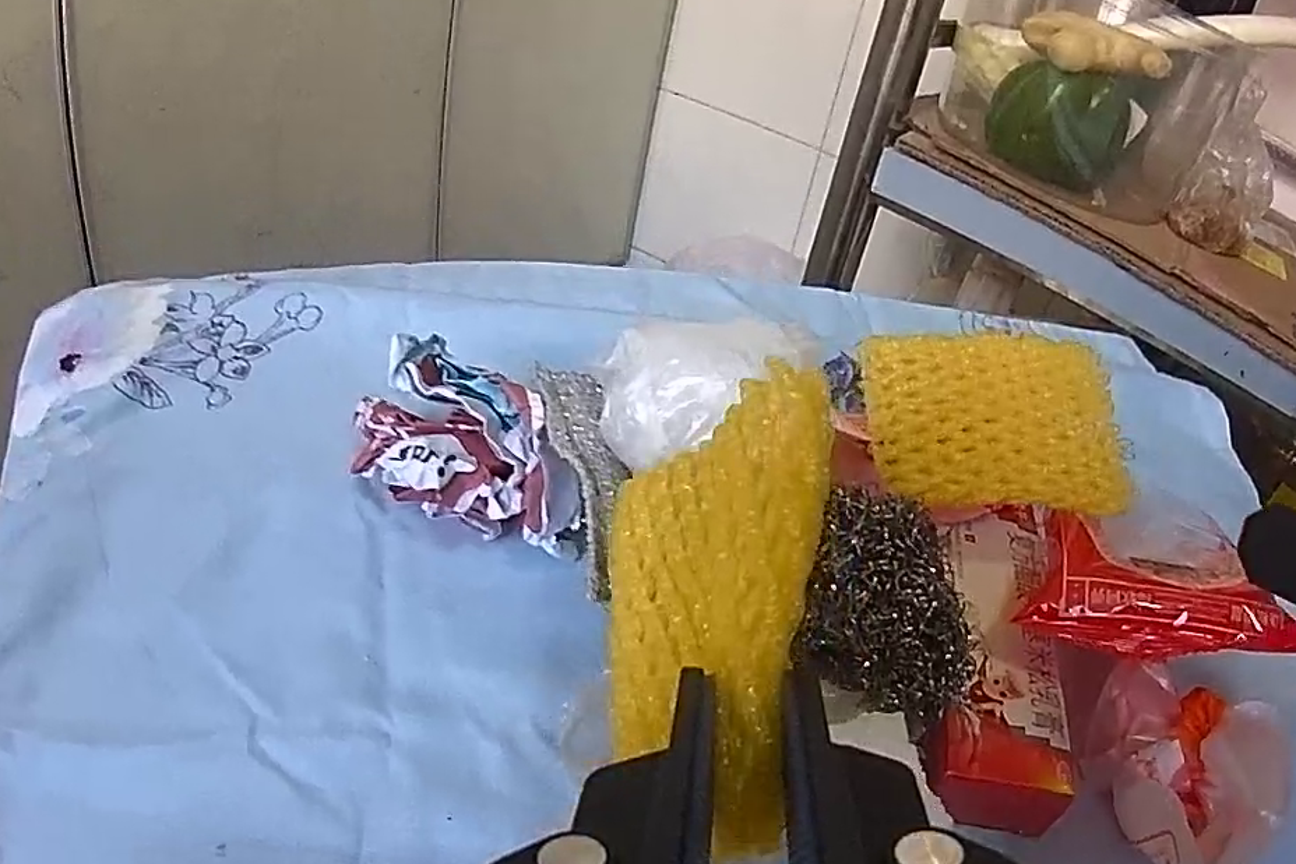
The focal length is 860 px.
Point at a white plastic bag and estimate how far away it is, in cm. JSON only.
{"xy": [668, 377], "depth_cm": 20.6}
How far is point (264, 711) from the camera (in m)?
0.193
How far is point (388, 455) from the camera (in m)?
0.229
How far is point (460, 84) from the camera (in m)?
0.781
